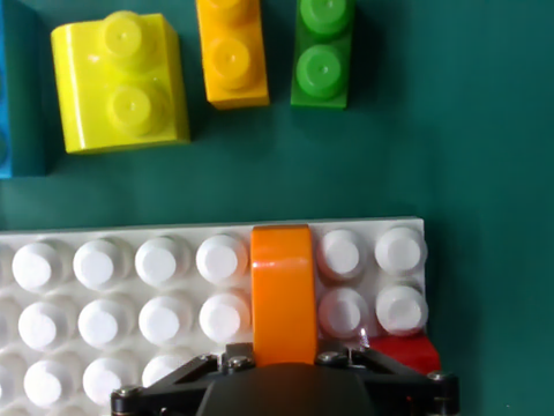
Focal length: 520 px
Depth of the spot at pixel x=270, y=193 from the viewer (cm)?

31.0 cm

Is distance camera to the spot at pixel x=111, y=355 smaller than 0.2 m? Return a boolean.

False

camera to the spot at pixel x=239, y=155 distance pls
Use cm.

30.9 cm

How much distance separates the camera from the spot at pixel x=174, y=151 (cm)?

31.0 cm

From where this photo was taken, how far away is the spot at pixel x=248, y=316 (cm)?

27.6 cm

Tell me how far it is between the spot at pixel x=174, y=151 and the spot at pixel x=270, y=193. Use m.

0.062 m

